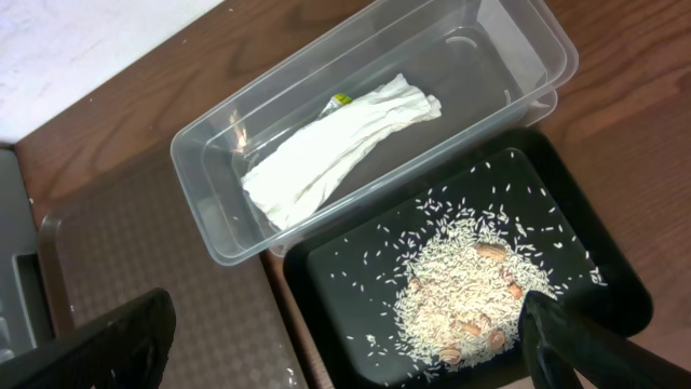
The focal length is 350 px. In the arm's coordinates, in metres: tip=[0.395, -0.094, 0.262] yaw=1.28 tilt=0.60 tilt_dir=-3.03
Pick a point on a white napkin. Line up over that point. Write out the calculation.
White napkin: at (288, 184)
Where the gripper would land: (412, 259)
Error right in the picture ≈ -0.117 m
Error up in the picture ≈ 0.075 m
Picture right, in the arm's axes = (cos(yaw), sin(yaw)) = (cos(1.28), sin(1.28)) = (0.287, 0.958)
Picture up, in the arm's axes = (-sin(yaw), cos(yaw)) = (-0.958, 0.287)
Move = error right · picture right + error up · picture up = -0.117 · (0.287, 0.958) + 0.075 · (-0.958, 0.287) = (-0.105, -0.091) m
New position = tip + move = (0.395, -0.094) + (-0.105, -0.091) = (0.290, -0.185) m
Distance to move = √((-0.105)² + (-0.091)²) = 0.139 m
Already lined up (within 0.02 m)? 0.139 ≥ 0.02, so no
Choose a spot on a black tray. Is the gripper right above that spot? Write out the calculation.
Black tray: at (341, 309)
Where the gripper would land: (412, 259)
Error right in the picture ≈ -0.073 m
Error up in the picture ≈ -0.053 m
Picture right, in the arm's axes = (cos(yaw), sin(yaw)) = (cos(1.28), sin(1.28)) = (0.287, 0.958)
Picture up, in the arm's axes = (-sin(yaw), cos(yaw)) = (-0.958, 0.287)
Move = error right · picture right + error up · picture up = -0.073 · (0.287, 0.958) + (-0.053) · (-0.958, 0.287) = (0.030, -0.085) m
New position = tip + move = (0.395, -0.094) + (0.030, -0.085) = (0.425, -0.179) m
Distance to move = √(0.030² + (-0.085)²) = 0.090 m
Lined up (within 0.02 m)? 0.090 ≥ 0.02, so no
